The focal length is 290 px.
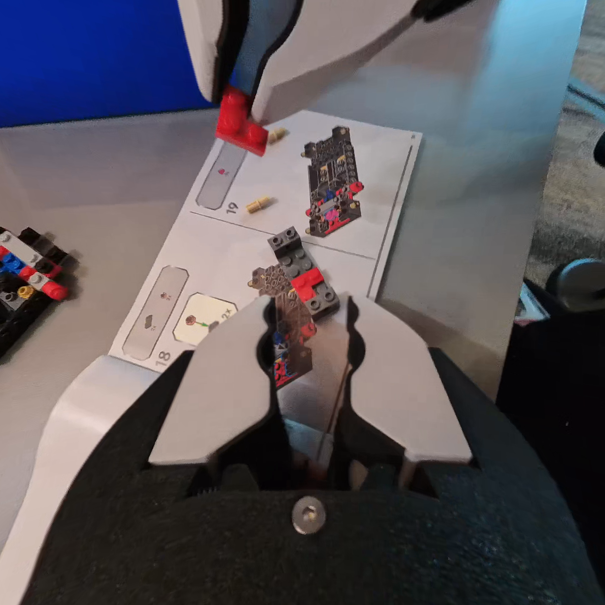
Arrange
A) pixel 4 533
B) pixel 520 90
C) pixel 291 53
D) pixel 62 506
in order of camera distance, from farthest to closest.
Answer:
pixel 520 90, pixel 4 533, pixel 291 53, pixel 62 506

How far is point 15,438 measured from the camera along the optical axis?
147 mm

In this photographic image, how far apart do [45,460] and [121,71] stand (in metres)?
0.221

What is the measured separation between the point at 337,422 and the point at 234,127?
0.126 metres

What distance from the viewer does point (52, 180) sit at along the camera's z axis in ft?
0.657

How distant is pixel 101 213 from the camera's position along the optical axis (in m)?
0.188

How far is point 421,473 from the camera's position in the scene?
5.9cm

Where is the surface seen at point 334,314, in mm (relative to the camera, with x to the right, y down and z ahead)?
(17, 7, 151)

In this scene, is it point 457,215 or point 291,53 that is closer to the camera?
point 291,53

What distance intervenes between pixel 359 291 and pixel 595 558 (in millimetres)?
151

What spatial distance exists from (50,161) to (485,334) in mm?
296

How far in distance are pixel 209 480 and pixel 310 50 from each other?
111mm

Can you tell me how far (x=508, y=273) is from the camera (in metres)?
0.152

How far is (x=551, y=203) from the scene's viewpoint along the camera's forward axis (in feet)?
3.062

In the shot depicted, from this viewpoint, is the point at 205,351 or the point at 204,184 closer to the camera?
the point at 205,351

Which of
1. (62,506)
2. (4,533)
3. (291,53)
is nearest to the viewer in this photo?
(62,506)

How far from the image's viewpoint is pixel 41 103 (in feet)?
0.661

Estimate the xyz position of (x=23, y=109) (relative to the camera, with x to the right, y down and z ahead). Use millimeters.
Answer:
(-189, -129, 206)

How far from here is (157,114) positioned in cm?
21.2

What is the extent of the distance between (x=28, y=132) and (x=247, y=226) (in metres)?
0.184

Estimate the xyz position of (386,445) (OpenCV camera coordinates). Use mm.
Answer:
(19, 33, 63)

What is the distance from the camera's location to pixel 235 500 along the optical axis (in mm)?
50
